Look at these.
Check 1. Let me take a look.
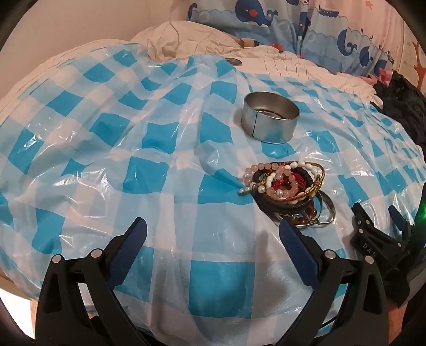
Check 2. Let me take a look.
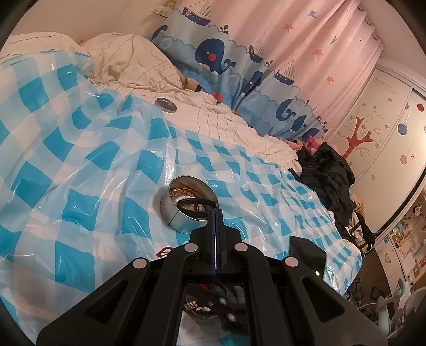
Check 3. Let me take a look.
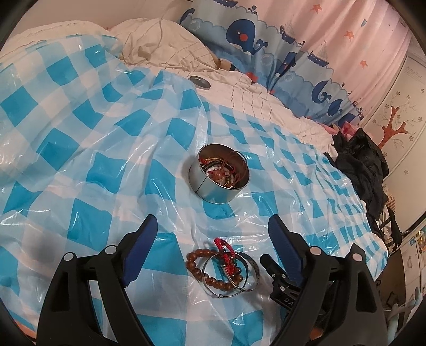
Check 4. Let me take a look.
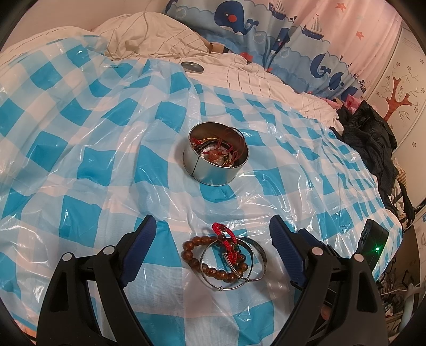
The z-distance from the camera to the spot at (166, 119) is 25.3 cm.
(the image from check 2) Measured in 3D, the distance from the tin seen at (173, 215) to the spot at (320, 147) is 119.5 cm.
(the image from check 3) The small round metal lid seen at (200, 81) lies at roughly 64.3 cm from the camera.
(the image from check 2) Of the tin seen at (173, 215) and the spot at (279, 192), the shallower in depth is the tin seen at (173, 215).
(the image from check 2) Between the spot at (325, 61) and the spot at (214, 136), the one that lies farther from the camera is the spot at (325, 61).
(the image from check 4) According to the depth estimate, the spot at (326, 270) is 5.1 cm from the camera.
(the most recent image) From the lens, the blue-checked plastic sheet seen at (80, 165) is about 18.2 cm away.
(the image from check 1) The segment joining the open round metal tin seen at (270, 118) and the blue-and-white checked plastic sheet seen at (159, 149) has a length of 17.1 cm.
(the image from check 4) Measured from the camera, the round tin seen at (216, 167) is 22.7 cm away.
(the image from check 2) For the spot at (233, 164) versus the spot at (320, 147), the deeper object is the spot at (320, 147).
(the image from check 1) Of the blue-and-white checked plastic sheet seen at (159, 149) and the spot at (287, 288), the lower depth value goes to the spot at (287, 288).
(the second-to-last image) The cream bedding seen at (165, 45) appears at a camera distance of 61.5 cm.
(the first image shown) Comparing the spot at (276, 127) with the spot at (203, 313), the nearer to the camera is the spot at (203, 313).
